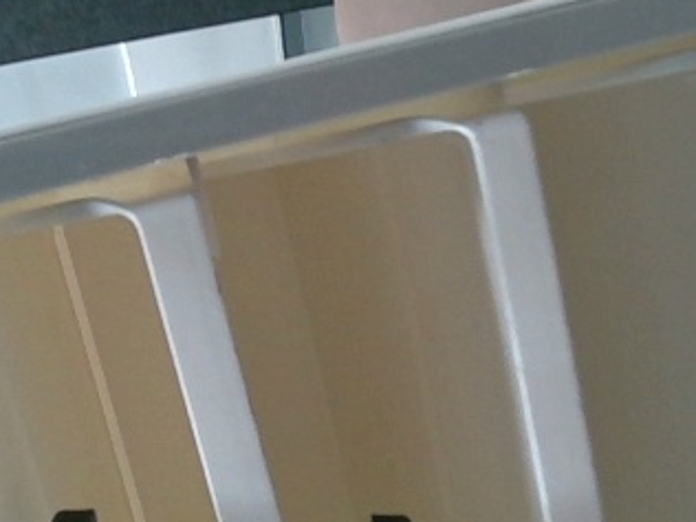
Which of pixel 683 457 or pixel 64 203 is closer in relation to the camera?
pixel 64 203

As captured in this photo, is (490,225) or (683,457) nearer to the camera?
(490,225)

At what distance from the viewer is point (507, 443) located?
0.20 meters

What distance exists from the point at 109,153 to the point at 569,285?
14.7cm

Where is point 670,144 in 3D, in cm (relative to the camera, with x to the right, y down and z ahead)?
(7.9, -2.9, 21.7)

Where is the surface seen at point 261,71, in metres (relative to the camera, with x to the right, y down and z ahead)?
(-0.016, -0.034, 0.154)

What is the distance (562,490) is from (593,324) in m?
0.08

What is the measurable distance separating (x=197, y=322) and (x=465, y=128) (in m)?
0.07

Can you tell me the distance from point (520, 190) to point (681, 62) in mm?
49

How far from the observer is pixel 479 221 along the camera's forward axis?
0.18 meters

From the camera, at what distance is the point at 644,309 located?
0.25 m

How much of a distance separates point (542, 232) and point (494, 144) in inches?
0.80

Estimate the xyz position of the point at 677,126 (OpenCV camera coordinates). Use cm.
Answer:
(7.9, -3.2, 21.2)

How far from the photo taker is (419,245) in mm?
211

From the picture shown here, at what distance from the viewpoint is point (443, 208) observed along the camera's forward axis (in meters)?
0.19

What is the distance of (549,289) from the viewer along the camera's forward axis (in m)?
0.18

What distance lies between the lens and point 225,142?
0.504ft

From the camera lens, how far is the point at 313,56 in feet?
0.52

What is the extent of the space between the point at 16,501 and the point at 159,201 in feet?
0.35

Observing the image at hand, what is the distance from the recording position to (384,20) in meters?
0.52
